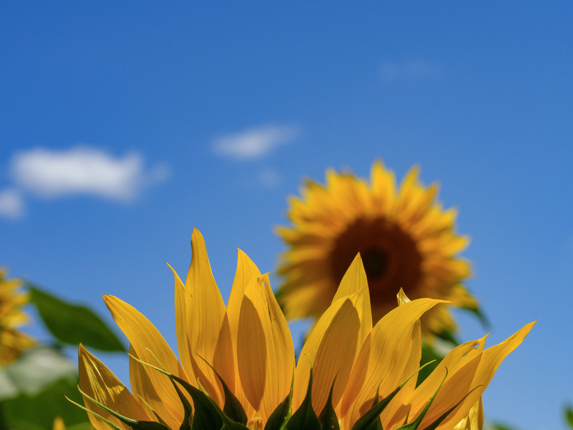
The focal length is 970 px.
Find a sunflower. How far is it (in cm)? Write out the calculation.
Location: (270, 381)
Edges: (79, 364), (491, 374)
Span in pixels = sqrt((491 - 79)^2 + (374 - 364)^2) = 412 px
Actual span: about 18.1 cm
Distance from the camera = focal length * actual span / span in pixels = 970 * 18.1 / 412 = 42.6 cm
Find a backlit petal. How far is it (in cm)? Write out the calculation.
Location: (151, 356)
Edges: (112, 296), (177, 429)
Span in pixels = sqrt((177 - 112)^2 + (429 - 296)^2) = 148 px
Actual span: about 6.5 cm
Distance from the camera = focal length * actual span / span in pixels = 970 * 6.5 / 148 = 42.6 cm
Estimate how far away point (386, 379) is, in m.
0.423
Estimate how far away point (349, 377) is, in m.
0.426
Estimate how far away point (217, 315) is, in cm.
42.7
